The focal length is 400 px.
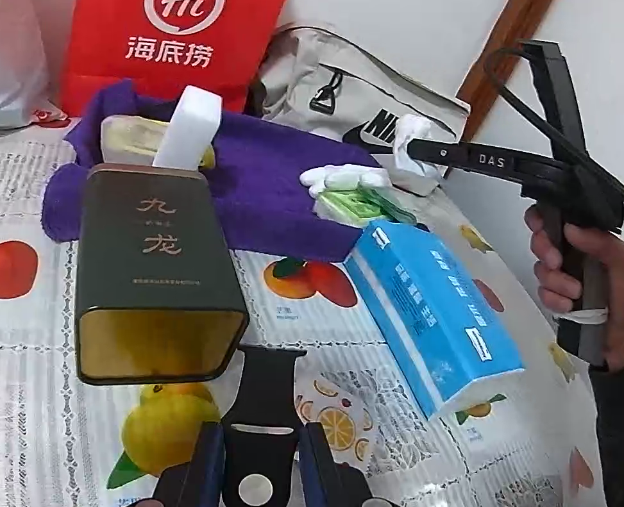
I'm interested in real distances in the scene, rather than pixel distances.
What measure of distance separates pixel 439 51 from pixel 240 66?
1.486 ft

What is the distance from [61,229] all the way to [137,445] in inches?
6.21

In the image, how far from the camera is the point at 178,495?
7.2 centimetres

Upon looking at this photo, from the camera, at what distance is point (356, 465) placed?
7.96 inches

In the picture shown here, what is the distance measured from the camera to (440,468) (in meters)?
0.226

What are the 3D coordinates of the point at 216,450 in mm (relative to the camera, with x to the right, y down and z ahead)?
(-25, 53, 94)

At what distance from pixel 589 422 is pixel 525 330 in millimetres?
151

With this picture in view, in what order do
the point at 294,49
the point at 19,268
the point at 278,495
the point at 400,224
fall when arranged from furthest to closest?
the point at 294,49
the point at 400,224
the point at 19,268
the point at 278,495

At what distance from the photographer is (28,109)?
0.316 meters

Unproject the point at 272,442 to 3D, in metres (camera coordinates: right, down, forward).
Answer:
(-0.012, 0.059, 0.112)

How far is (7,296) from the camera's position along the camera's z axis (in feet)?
0.596

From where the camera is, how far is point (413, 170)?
338mm

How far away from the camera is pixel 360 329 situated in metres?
0.299

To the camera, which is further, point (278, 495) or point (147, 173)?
point (147, 173)

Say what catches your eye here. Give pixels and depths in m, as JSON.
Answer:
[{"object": "green-and-white packet", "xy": [357, 197], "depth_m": 0.398}, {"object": "black watch strap", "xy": [264, 434], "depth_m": 0.114}, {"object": "blue tissue pack", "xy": [434, 306], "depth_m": 0.266}, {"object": "dark green tin", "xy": [152, 274], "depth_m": 0.164}]

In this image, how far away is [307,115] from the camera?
0.490m

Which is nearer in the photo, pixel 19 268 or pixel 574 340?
pixel 19 268

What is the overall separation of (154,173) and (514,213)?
2.301ft
